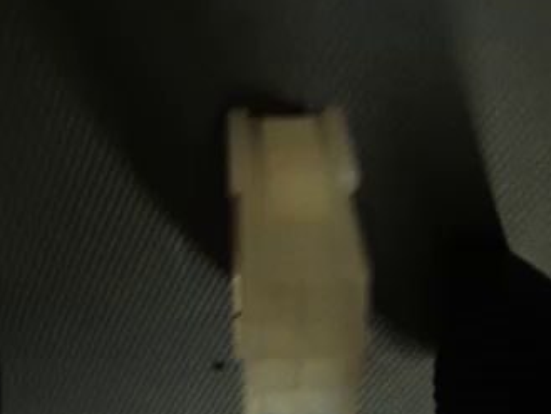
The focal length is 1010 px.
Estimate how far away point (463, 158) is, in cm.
11.2
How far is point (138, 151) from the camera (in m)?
0.111
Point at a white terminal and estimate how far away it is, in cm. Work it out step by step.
Position in the image: (302, 275)
Edge pixels: (233, 283), (369, 279)
Apparent size = √((369 - 233)² + (283 - 279)²) = 136 px
Actual size ≈ 1.3 cm
Depth = focal length × actual size / apparent size = 1010 × 1.3 / 136 = 9.7 cm
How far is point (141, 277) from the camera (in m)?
0.120
